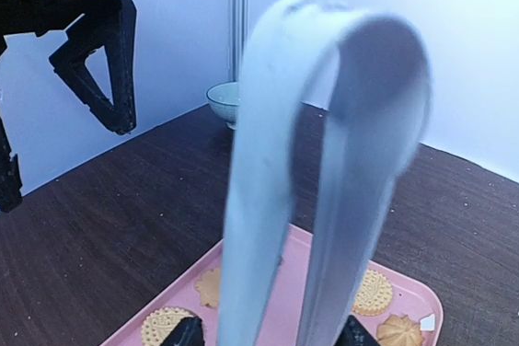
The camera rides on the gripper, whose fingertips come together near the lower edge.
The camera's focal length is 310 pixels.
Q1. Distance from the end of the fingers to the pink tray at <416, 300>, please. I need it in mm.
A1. About 223 mm straight-line.

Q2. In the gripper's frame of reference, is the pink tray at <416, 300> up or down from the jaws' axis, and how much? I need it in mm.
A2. It's 129 mm down in the gripper's frame.

